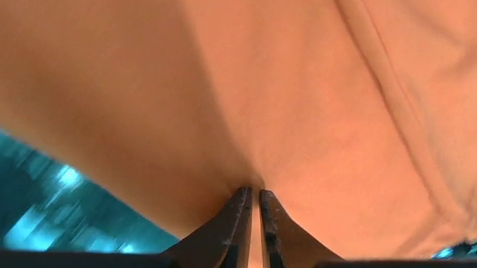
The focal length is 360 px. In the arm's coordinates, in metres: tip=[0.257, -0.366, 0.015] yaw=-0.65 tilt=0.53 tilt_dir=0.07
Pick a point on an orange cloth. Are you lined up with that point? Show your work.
Orange cloth: at (356, 73)
Where the gripper would land: (251, 198)
Offset right in the image ≈ 0.048 m
Offset up in the image ≈ 0.048 m
Image right, in the arm's axes = (cos(yaw), sin(yaw)) = (cos(-0.65), sin(-0.65)) = (0.796, -0.605)
Image up, in the arm's axes = (-sin(yaw), cos(yaw)) = (0.605, 0.796)
Move = offset right · image right + offset up · image up = 0.048 · (0.796, -0.605) + 0.048 · (0.605, 0.796) = (0.067, 0.009) m
Goal = tip + move = (0.257, -0.366) + (0.067, 0.009) = (0.324, -0.357) m
Length of the move = √(0.067² + 0.009²) = 0.068 m
Lined up (within 0.02 m)? 0.068 ≥ 0.02, so no
